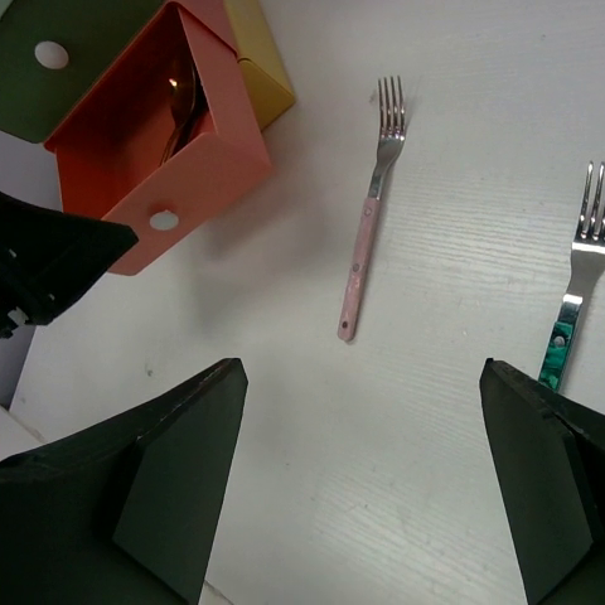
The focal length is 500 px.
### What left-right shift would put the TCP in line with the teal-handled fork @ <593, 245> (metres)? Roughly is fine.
Right 0.14 m.

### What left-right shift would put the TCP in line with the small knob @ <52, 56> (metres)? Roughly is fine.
Left 0.23 m.

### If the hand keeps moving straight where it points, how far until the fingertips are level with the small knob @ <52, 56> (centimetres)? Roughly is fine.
29 cm.

